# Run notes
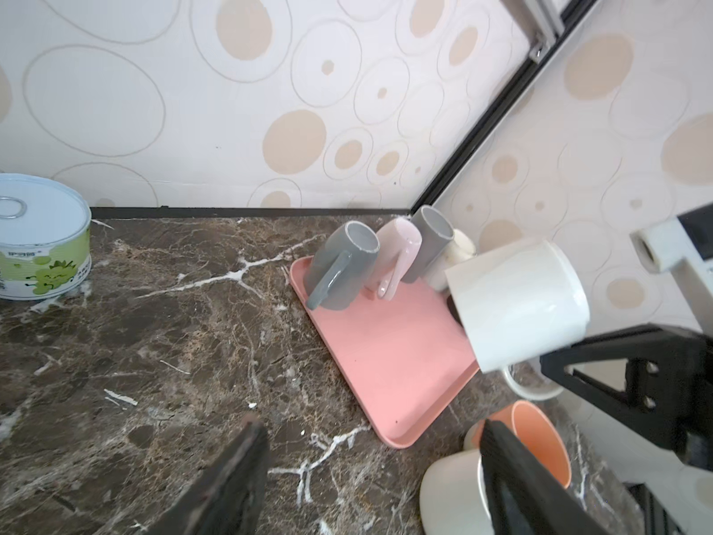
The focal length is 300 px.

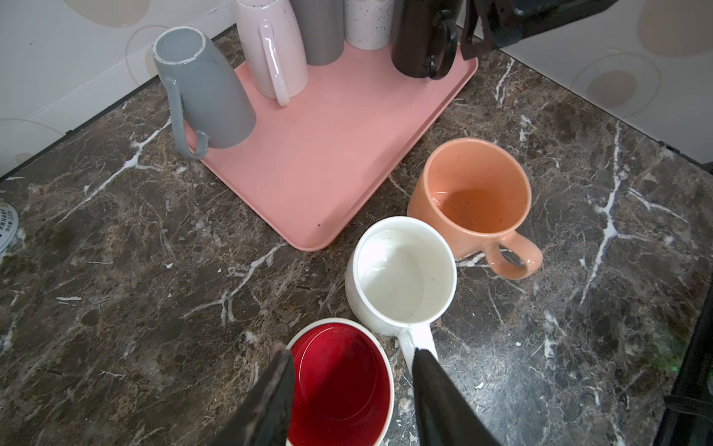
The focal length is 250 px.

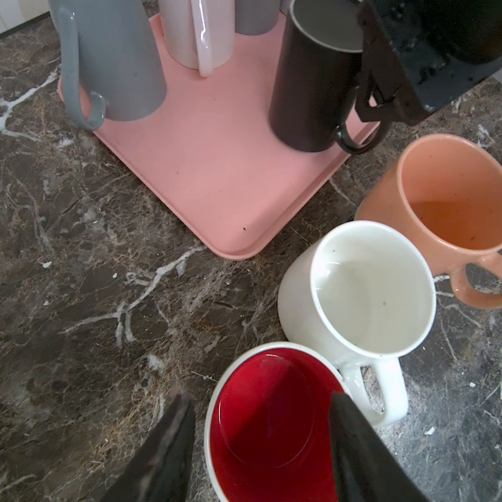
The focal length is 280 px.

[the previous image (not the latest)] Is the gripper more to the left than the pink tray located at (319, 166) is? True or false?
False
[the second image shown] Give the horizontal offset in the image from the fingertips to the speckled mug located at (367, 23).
About 0.024 m right, I think.
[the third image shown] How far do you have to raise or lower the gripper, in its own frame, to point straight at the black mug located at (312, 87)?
You need 0.096 m up.
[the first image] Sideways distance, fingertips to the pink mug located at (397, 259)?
Close to 0.038 m right.
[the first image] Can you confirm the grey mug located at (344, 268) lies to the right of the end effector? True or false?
False
